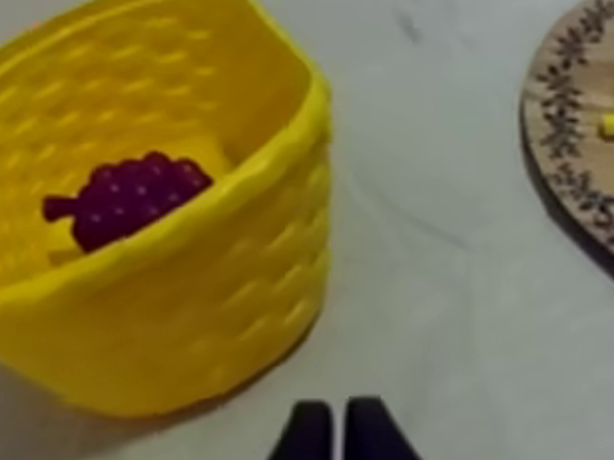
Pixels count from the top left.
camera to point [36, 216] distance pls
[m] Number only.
0.457

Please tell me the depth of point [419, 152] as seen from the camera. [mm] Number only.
429

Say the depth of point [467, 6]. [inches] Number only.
20.6

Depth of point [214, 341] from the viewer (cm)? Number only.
31.5

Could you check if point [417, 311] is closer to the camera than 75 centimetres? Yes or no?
Yes

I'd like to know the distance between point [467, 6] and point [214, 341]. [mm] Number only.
328

